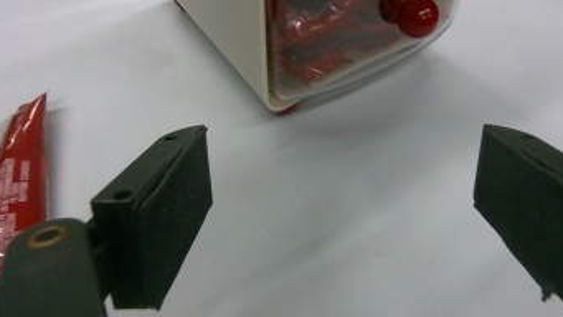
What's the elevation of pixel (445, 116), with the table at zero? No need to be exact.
0 inches
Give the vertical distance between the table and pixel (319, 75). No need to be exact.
1 inch
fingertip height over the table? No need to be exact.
2 inches
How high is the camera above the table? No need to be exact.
5 inches
